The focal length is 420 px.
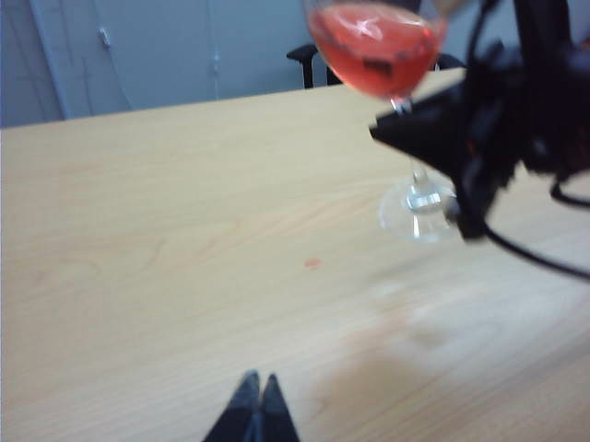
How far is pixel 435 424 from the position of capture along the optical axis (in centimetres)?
23.1

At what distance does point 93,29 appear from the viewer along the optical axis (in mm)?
1482

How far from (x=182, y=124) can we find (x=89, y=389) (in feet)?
1.417

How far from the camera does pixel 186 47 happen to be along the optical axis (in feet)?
5.371

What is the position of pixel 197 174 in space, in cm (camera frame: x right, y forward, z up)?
(-11.9, 47.6, 5.4)

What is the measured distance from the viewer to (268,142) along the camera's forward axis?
1.821 ft

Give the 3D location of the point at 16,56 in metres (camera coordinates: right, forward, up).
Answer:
(-0.975, 1.421, 0.564)

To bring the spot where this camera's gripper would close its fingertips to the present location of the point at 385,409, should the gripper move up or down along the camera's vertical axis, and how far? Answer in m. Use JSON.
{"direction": "down", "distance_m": 0.068}

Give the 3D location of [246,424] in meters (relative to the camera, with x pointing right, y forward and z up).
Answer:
(-0.011, 0.080, -0.039)

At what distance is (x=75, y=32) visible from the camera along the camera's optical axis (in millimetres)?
1464

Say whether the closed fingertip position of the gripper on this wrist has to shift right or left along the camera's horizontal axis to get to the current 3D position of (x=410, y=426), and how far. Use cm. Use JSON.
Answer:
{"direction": "right", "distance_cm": 6.8}

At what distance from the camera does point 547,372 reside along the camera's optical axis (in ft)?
0.849

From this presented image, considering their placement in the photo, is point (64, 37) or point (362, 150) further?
point (64, 37)

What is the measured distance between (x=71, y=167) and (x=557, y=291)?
1.652ft

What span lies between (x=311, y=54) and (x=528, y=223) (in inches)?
54.28

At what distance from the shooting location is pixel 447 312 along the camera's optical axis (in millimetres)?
301

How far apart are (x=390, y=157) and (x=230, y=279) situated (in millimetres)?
281

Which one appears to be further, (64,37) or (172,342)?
(64,37)

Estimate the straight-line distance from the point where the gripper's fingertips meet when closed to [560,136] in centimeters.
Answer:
19.2

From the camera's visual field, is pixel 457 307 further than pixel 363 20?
Yes

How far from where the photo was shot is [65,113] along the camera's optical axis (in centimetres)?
157.8

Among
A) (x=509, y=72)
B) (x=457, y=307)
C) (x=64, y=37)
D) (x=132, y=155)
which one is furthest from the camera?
(x=64, y=37)

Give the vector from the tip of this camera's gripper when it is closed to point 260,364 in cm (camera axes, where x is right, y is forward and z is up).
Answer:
(-1.7, 16.9, -5.2)

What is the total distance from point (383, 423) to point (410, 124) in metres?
0.176

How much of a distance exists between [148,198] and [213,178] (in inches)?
2.89

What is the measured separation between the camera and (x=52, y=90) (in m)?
1.521

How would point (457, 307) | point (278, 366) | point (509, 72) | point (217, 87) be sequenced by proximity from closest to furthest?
point (509, 72) → point (278, 366) → point (457, 307) → point (217, 87)
